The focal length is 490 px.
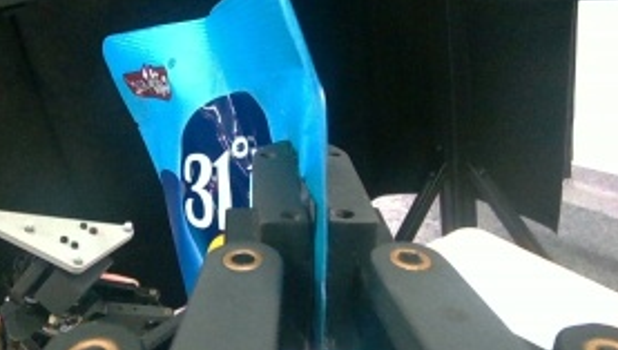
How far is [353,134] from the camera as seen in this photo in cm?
141.7

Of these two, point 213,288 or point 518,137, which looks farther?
point 518,137

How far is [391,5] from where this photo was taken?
129.7cm

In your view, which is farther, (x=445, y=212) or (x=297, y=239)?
(x=445, y=212)

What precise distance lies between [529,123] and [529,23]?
25.9 centimetres

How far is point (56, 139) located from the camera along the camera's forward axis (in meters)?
0.978

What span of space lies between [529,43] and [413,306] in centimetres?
130.0

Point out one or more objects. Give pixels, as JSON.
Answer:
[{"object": "pouch", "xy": [230, 88]}]

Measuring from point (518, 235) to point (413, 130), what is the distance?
1.331 feet

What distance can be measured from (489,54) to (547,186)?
378mm

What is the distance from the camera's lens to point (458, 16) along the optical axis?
1301 millimetres

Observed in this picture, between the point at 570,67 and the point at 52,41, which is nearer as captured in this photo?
the point at 52,41

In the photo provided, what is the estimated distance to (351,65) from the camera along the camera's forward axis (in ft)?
4.367

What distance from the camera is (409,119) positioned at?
1.468 metres

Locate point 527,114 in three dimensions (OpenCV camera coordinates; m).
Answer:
(0.556, -0.157, 1.304)

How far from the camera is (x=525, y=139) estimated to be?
1.337 m

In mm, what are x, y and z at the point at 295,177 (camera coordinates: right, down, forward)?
(-3, 0, 96)

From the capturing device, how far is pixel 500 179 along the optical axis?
4.757ft
